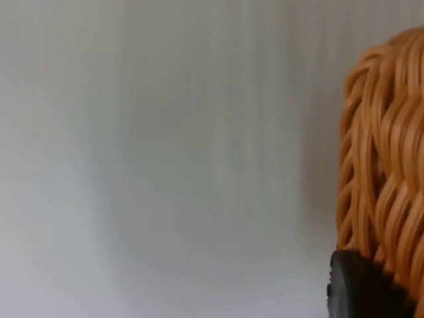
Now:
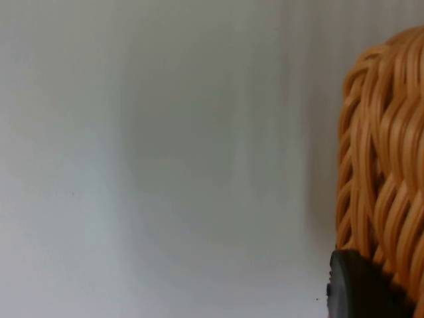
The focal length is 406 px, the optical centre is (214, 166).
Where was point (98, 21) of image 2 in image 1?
[19, 59]
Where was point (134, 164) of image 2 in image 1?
[75, 193]
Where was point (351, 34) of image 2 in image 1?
[287, 45]
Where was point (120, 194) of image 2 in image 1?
[65, 223]
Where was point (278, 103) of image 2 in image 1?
[219, 120]
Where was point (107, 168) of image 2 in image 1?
[48, 200]
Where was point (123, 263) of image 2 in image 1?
[77, 289]
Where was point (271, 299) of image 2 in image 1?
[236, 308]
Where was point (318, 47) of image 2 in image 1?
[254, 61]
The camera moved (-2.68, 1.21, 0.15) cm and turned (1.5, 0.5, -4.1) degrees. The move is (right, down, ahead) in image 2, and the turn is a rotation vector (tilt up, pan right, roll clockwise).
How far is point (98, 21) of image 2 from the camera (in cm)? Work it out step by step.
Match in image 1: (19, 59)
Lens distortion: small
With the camera's turn undone = (19, 59) rotated by (-1.5, -0.5, 4.1) degrees = (24, 56)
Disparity in x = 24 - 98 = -74 px
Pixels from centre = 24 - 214 = -190 px
Depth = (focal length * move right - pixels from centre * move ahead) / disparity = (406 * (-2.68) - (-190) * 0.15) / (-74) = (-1088.08 - (-28.5)) / (-74) = -1059.58 / (-74) = 14.3 cm
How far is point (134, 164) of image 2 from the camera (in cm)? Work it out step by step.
Match in image 1: (75, 193)
Lens distortion: small
With the camera's turn undone = (75, 193) rotated by (-1.5, -0.5, 4.1) degrees = (69, 194)
Disparity in x = 69 - 134 = -65 px
Pixels from centre = 69 - 214 = -145 px
Depth = (focal length * move right - pixels from centre * move ahead) / disparity = (406 * (-2.68) - (-145) * 0.15) / (-65) = (-1088.08 - (-21.75)) / (-65) = -1066.33 / (-65) = 16.4 cm
